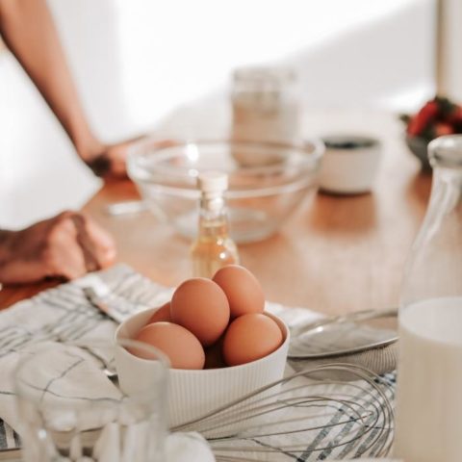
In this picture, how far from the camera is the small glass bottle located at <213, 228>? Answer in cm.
roughly 137.4 centimeters
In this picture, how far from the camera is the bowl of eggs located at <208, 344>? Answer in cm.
roughly 113.7 centimeters
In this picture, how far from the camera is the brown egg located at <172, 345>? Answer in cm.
roughly 109.6 centimeters
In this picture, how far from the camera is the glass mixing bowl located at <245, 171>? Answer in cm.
roughly 168.3 centimeters
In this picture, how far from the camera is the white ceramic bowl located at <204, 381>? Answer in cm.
roughly 109.3 centimeters
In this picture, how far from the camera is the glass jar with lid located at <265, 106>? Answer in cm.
roughly 190.4 centimeters
